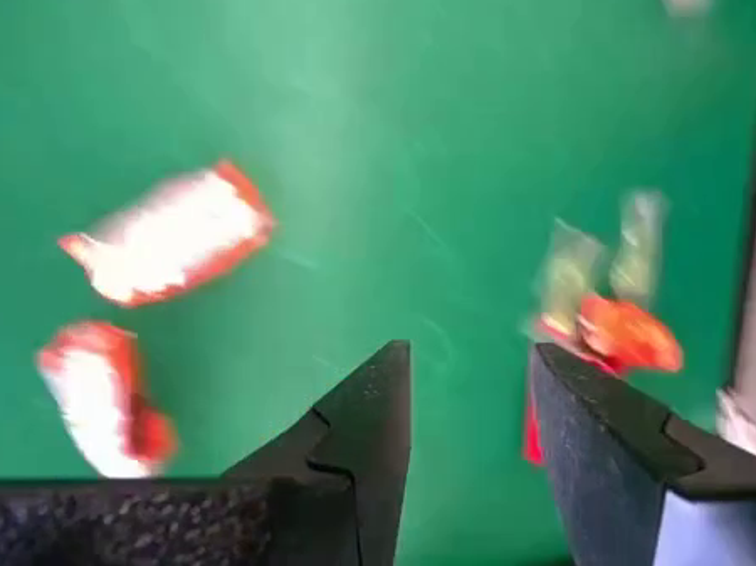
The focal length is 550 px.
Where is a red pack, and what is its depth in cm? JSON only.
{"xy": [175, 241], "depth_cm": 23.8}
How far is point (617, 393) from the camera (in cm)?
8.1
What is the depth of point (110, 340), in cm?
24.0
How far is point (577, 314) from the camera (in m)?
0.347
